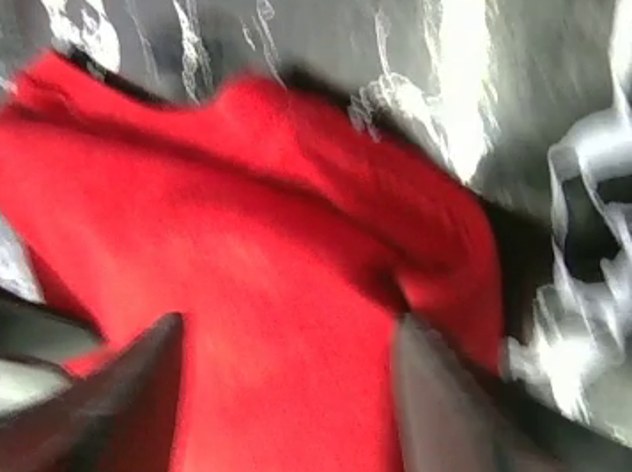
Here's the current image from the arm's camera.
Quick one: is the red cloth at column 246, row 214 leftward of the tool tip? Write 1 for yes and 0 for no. 1
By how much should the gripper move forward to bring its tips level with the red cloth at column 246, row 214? 36 mm or so.
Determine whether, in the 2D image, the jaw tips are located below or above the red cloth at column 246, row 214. In the 2D image, the jaw tips are below the red cloth at column 246, row 214.
